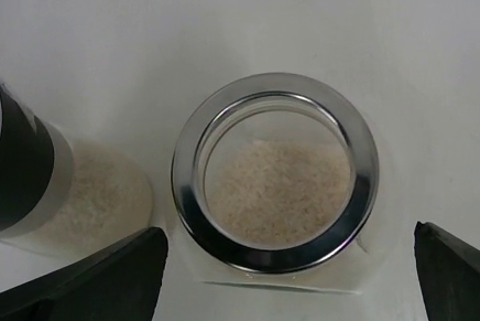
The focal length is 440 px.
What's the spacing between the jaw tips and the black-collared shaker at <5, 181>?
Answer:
About 88 millimetres
